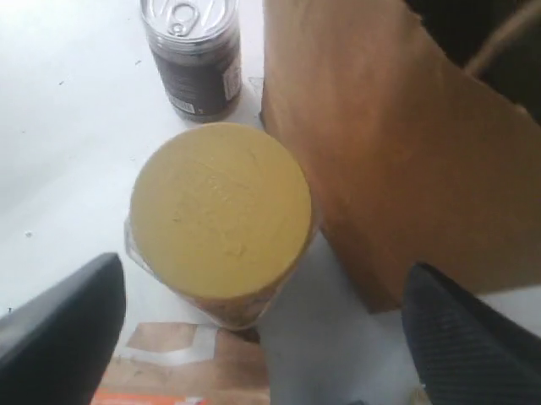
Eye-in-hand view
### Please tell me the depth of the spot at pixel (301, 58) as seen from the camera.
Around 0.212 metres.

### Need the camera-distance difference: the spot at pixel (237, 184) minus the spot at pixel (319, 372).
-0.112 metres.

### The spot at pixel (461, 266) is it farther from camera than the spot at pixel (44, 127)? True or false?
False.

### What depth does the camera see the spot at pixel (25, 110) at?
Approximately 0.400 metres.

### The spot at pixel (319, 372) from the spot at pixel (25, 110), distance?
About 0.355 metres.

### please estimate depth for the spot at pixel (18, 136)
Approximately 0.389 metres.

